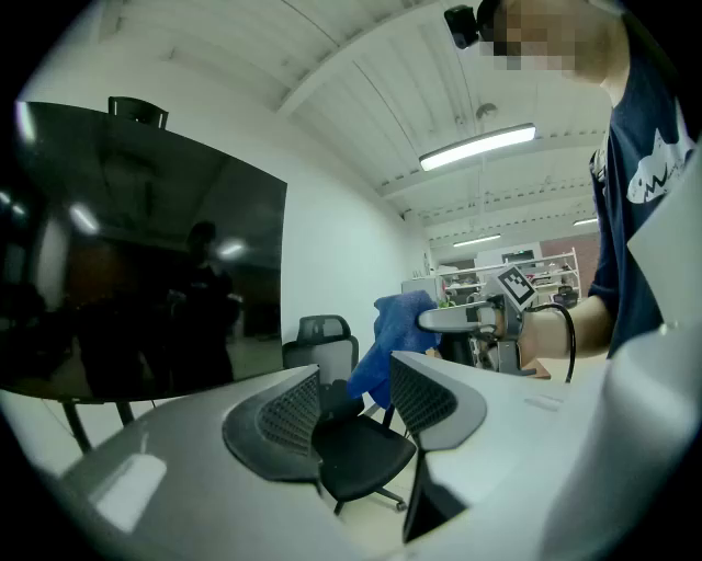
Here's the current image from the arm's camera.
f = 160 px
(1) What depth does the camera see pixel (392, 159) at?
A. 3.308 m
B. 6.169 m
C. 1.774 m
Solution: C
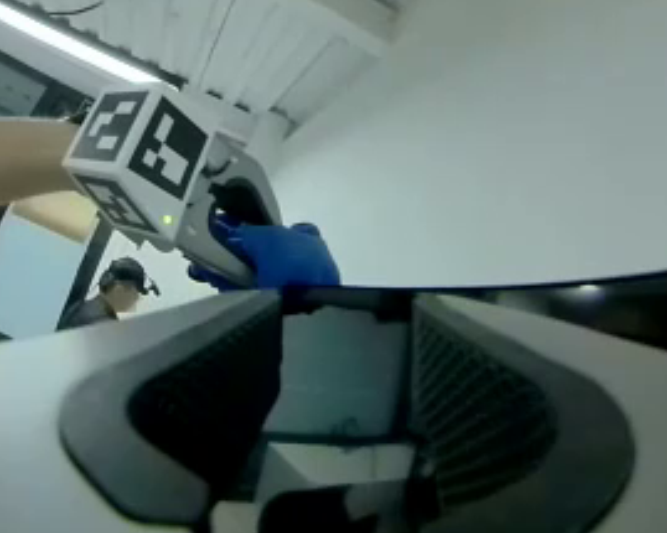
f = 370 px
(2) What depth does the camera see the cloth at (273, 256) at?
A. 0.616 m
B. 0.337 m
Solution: B
